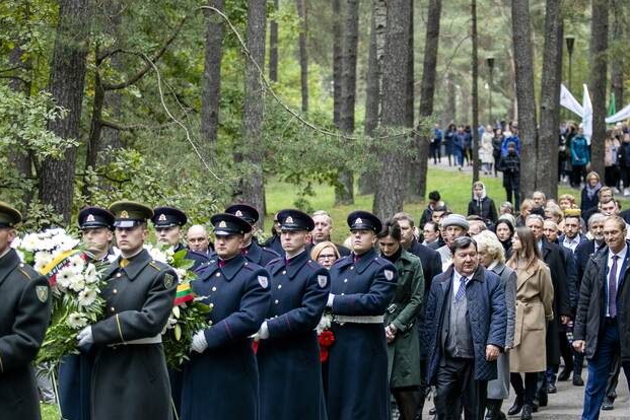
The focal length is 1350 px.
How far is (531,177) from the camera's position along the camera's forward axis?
27487mm

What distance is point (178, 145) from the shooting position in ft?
66.4

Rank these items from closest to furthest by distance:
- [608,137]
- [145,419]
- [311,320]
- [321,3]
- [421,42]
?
[145,419] < [311,320] < [608,137] < [321,3] < [421,42]

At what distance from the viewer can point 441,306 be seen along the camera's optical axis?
12.2 meters

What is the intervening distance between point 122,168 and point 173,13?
2.99 meters

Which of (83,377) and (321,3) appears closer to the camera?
(83,377)

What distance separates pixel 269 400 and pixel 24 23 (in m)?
9.45

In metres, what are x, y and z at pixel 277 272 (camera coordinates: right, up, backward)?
(-0.30, -0.49, -10.66)

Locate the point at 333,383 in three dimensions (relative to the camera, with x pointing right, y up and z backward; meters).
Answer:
(0.15, -1.47, -11.44)

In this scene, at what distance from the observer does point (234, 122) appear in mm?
26163

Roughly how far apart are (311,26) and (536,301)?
33.7 m

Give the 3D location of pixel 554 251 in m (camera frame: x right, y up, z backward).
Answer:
(2.83, -0.49, -15.94)

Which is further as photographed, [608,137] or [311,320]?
[608,137]

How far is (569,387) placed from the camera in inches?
664

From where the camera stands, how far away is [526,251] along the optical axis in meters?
14.9

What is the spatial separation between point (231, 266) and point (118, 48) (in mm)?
9236

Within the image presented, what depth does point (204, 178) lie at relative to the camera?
776 inches

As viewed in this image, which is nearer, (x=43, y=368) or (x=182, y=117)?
(x=43, y=368)

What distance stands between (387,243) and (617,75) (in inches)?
1234

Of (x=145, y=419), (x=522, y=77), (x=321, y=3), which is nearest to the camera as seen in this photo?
(x=145, y=419)

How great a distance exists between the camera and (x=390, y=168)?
2274 centimetres

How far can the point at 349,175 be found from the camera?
25.3 m

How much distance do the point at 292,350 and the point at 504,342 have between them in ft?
7.37
